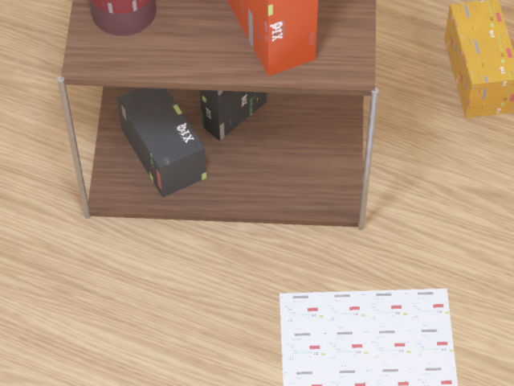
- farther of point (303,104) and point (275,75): Point (303,104)
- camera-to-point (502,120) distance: 2.0 m
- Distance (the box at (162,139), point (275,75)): 0.3 m
